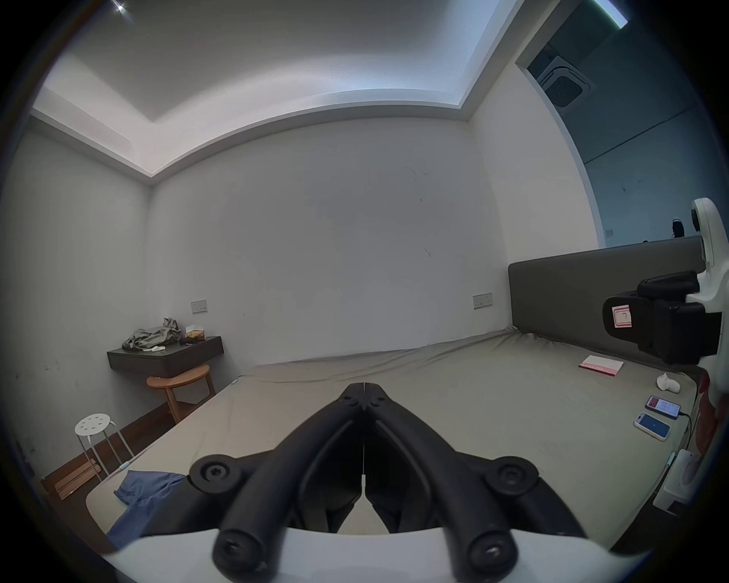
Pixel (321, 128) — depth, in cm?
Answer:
141.1 cm.
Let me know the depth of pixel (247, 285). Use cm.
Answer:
141.7 cm.
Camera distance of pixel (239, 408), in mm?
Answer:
783 mm.
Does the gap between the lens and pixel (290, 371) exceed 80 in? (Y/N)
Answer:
N.
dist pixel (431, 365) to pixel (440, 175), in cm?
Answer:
137.0 cm.
